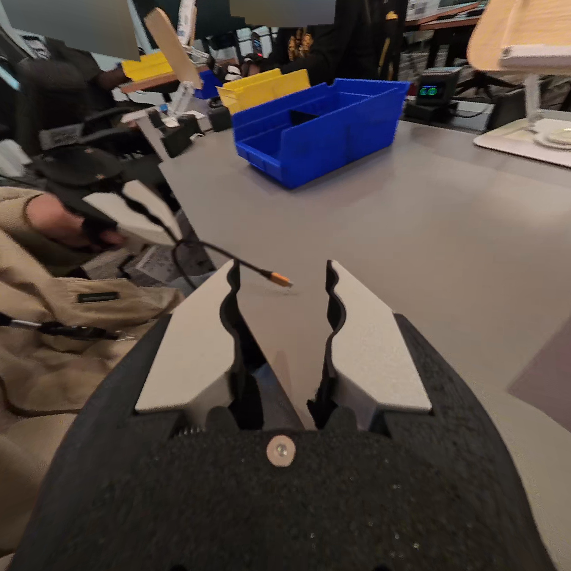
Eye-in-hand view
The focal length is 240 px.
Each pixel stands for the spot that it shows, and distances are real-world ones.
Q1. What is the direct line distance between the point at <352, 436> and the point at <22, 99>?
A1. 0.335 m

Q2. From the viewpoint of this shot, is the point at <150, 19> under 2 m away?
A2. Yep

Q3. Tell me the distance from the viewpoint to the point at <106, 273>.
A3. 1.530 m

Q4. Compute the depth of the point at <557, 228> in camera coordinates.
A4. 0.284 m

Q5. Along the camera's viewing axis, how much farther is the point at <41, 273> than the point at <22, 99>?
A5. 0.049 m

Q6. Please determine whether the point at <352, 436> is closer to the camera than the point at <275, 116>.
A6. Yep

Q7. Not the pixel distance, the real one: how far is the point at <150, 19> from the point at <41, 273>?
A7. 1.247 m

